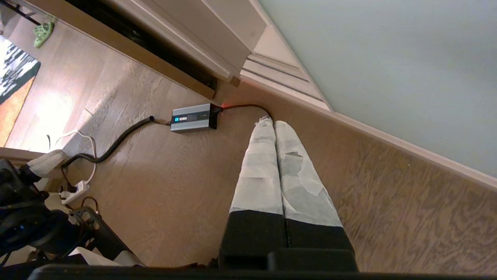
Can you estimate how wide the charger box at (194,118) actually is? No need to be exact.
11 centimetres.
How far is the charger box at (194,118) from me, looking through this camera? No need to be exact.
107 centimetres.
